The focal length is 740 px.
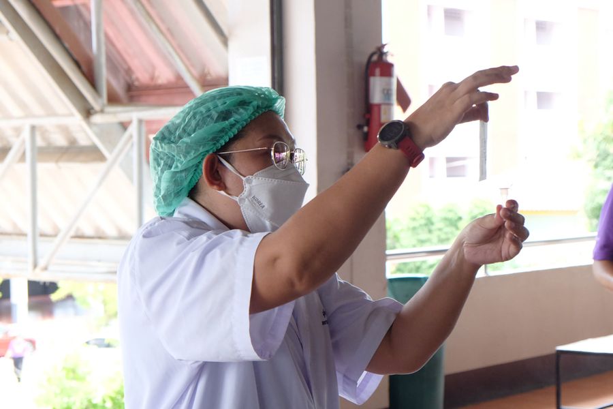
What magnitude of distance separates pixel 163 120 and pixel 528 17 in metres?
13.1

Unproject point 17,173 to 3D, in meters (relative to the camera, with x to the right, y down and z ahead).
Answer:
(-2.12, -0.23, 5.47)

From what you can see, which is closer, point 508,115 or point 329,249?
point 329,249

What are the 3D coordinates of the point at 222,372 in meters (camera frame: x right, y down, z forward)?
(-0.14, 0.29, 1.28)

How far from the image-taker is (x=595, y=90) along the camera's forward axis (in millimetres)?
16922

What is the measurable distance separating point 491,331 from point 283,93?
2269 millimetres

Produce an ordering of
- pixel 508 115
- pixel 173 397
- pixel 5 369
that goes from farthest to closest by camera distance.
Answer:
pixel 508 115 → pixel 5 369 → pixel 173 397

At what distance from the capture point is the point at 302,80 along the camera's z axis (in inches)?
136

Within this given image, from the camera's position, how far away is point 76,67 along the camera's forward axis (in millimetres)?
4559

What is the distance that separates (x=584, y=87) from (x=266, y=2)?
15.1 meters

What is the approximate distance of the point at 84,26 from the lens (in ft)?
15.4

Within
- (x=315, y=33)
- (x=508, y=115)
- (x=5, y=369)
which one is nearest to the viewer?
(x=315, y=33)

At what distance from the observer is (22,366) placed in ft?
14.5

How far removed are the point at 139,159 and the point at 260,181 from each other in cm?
315

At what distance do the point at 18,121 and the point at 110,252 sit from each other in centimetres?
104

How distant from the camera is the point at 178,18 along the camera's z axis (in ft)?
14.1

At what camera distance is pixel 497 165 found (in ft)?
5.55

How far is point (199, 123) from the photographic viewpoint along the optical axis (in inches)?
53.9

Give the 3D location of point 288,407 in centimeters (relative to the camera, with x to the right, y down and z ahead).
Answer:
(-3, 36, 132)

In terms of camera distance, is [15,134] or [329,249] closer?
[329,249]

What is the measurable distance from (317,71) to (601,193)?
30.6ft

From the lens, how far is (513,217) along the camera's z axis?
4.42ft
